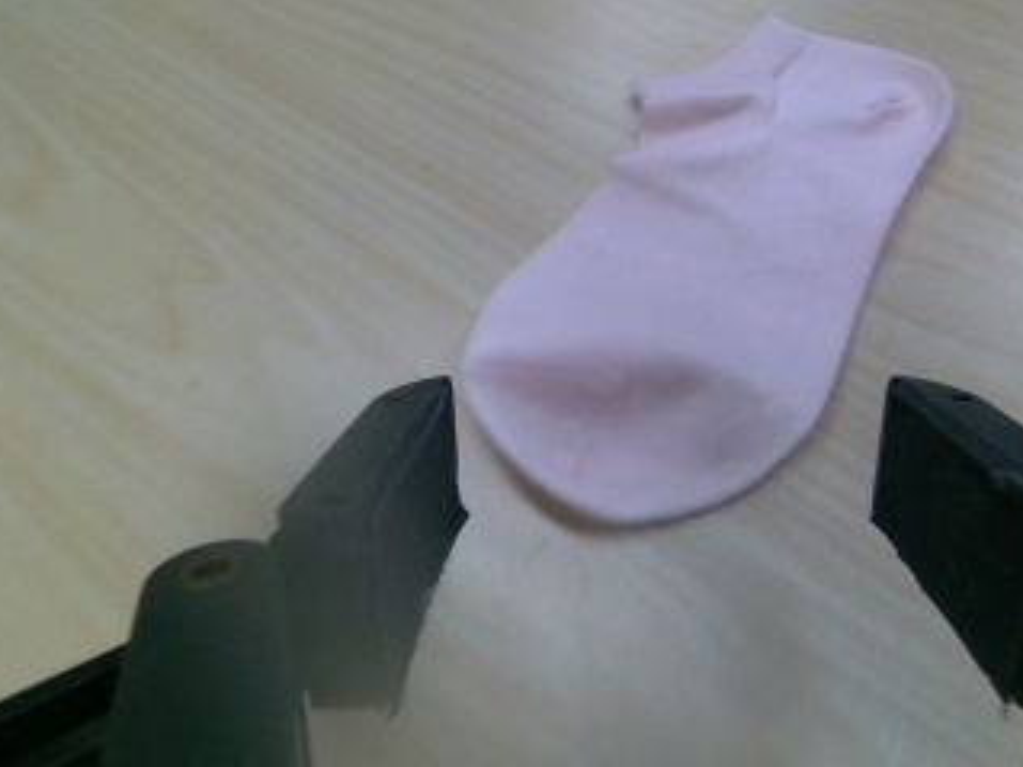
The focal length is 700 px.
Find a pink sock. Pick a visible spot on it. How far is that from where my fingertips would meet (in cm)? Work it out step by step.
Where the fingertips would meet: at (660, 422), depth ~ 11.2 cm
Pink sock: at (655, 351), depth ~ 17.7 cm
Forward = object depth - fingertip depth = 17.7 - 11.2 = 6.5 cm
Right of the fingertips ~ 0.4 cm
Down from the fingertips ~ -1.4 cm
Distance = sqrt(forward**2 + right**2 + down**2) = sqrt(6.5**2 + 0.4**2 + (-1.4)**2) = 6.7 cm
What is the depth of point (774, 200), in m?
0.203
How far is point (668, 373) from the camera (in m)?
0.174
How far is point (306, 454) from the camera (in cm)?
16.3
